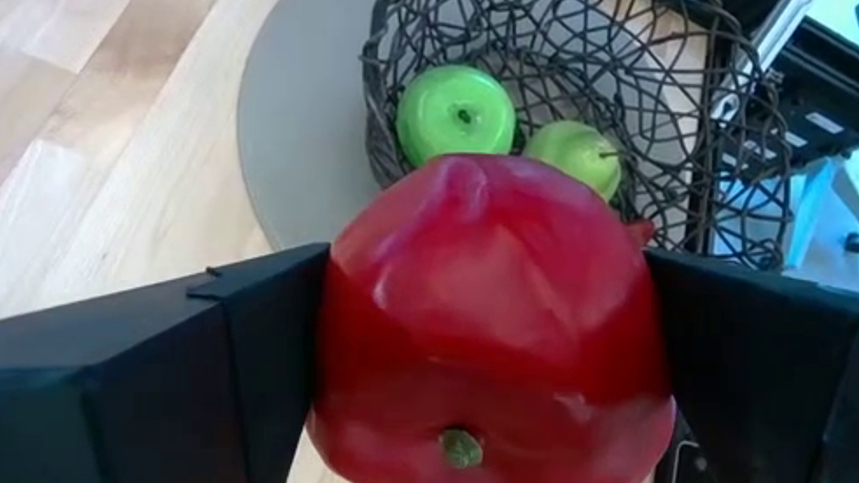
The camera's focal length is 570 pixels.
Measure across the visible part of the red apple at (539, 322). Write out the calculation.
True size ≈ 5.5 cm
Edge pixels: (321, 322), (658, 322)
Apparent size = 658 - 321 = 337 px
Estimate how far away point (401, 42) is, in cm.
40.3
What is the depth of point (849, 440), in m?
0.062
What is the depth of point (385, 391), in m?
0.084
